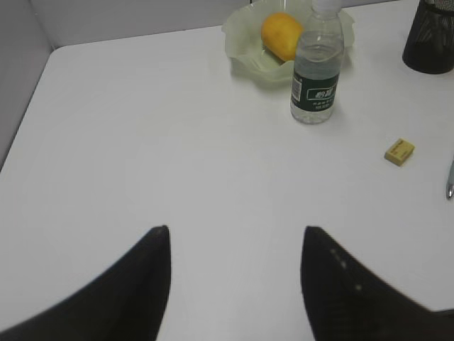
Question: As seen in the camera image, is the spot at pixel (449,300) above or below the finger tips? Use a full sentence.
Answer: The spot at pixel (449,300) appears below the finger tips in the camera image.

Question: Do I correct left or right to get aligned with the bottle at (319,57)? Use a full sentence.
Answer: In the photo, the bottle at (319,57) is found to the right of the gripper.

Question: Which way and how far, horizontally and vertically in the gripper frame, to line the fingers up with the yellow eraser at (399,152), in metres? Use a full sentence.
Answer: In the end effector's frame, pointing the fingers straight at the yellow eraser at (399,152) calls for a shift of 0.206 m right and 0.071 m down.

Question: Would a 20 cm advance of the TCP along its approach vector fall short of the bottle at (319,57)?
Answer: Yep

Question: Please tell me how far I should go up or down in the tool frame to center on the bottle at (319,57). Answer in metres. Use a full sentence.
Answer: The TCP, moving up or down in the gripper's own frame to center on the bottle at (319,57), needs to go 0.039 m up.

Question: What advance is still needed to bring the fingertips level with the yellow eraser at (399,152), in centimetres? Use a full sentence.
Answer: For the fingertips to be even with the yellow eraser at (399,152), the arm must advance 30.5 cm.

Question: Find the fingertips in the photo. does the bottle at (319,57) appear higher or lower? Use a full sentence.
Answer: In the photo, the bottle at (319,57) appears higher than the fingertips.

